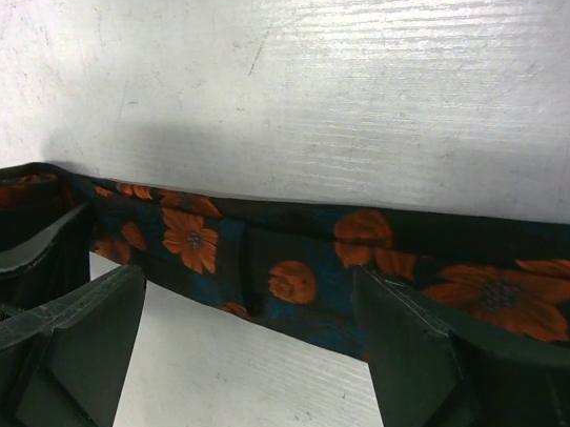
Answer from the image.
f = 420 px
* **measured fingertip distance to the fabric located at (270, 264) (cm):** 4
